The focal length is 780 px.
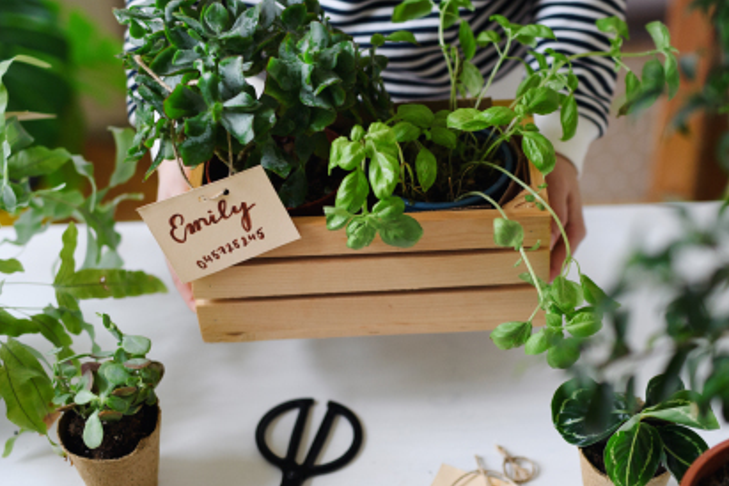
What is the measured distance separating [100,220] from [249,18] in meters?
0.41

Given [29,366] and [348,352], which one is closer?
[29,366]

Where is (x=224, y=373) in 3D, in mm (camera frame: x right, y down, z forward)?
(-188, 175, 1051)

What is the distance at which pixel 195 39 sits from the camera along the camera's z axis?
81 centimetres

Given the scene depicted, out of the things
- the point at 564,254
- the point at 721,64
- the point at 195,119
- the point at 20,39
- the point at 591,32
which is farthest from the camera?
the point at 20,39

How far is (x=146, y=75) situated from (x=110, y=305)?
44 centimetres

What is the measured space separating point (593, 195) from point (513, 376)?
1898 millimetres

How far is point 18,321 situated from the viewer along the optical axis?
0.87 m

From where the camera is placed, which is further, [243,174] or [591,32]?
[591,32]

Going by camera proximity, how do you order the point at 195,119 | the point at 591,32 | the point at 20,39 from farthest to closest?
the point at 20,39 → the point at 591,32 → the point at 195,119

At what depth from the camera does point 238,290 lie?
0.89 metres

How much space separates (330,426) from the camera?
0.95 meters

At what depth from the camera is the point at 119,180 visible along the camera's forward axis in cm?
107

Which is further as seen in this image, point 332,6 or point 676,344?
point 332,6

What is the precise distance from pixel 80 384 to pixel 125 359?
2.2 inches

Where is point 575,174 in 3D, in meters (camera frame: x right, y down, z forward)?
(0.28, -0.09, 1.04)

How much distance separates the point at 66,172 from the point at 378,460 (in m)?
1.75

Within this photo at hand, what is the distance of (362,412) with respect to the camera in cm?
98

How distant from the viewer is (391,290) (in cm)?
90

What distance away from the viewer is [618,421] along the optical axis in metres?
0.77

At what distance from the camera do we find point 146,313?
1.16m

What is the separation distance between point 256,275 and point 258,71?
225 mm

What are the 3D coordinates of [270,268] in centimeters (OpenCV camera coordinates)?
(-10, 3, 88)
